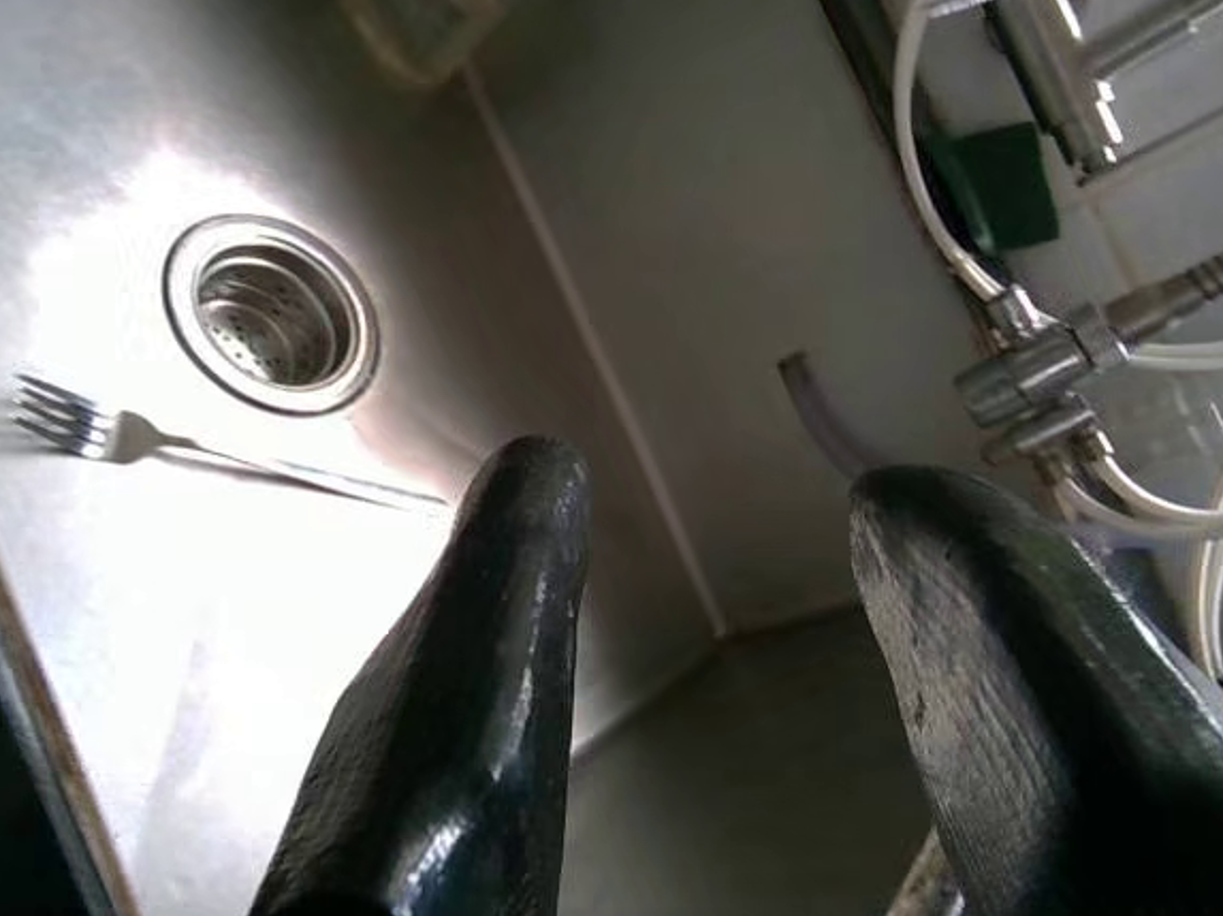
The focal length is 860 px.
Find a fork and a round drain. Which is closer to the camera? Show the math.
Fork: pixel (65, 419), depth: about 31.7 cm
Round drain: pixel (267, 308), depth: about 42.2 cm
Depths: 31.7 < 42.2
Closer: fork
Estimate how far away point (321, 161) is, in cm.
45.9
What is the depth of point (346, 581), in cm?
37.6
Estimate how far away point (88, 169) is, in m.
0.363
